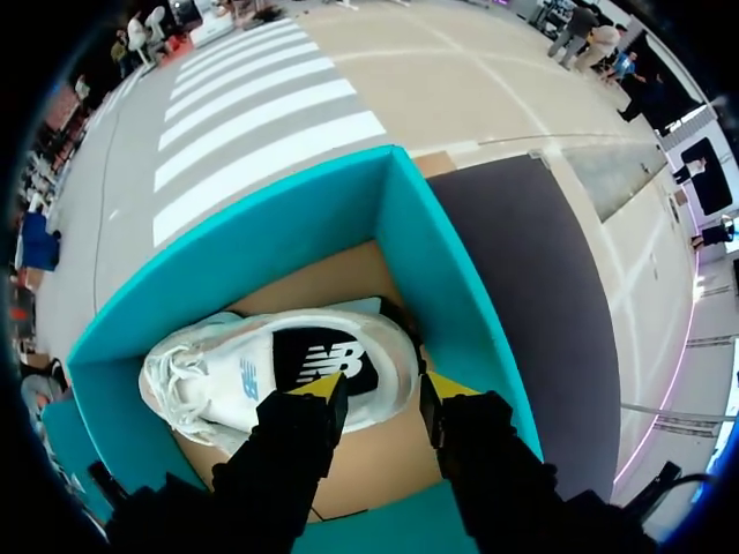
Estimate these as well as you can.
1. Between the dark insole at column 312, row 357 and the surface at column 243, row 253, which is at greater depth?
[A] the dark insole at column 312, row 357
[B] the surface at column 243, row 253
[A] the dark insole at column 312, row 357
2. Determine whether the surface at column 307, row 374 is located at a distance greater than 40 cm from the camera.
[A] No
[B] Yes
[A] No
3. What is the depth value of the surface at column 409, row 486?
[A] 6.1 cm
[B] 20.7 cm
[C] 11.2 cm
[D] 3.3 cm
[B] 20.7 cm
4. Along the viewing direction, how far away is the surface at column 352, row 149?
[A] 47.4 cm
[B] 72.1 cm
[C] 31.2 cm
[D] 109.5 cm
[D] 109.5 cm
